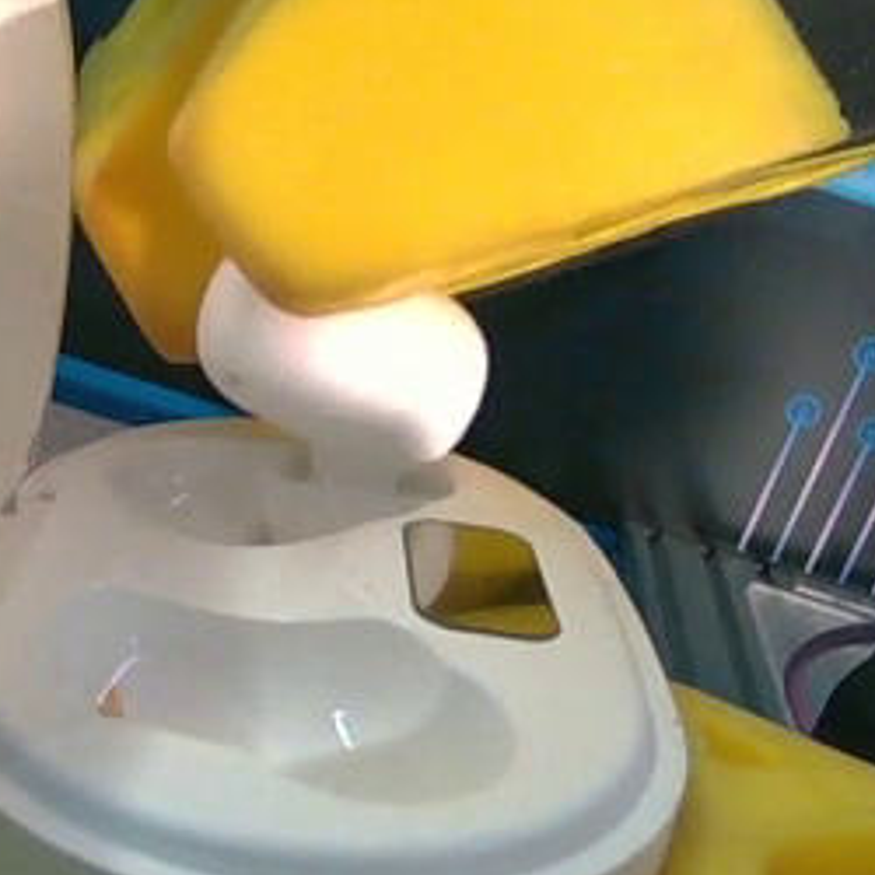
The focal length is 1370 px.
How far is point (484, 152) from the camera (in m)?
0.084
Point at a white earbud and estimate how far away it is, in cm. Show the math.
Pixel: (351, 369)
Edge pixels: (202, 356), (482, 400)
Size in pixels = √((482 − 202)² + (400 − 356)²) = 283 px
Physical size ≈ 1.9 cm
Distance from the camera = focal length × physical size / size in pixels = 1370 × 1.9 / 283 = 9.2 cm
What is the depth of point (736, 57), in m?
0.083
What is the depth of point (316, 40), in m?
0.084
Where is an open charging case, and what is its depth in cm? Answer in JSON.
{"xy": [299, 813], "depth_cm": 5.6}
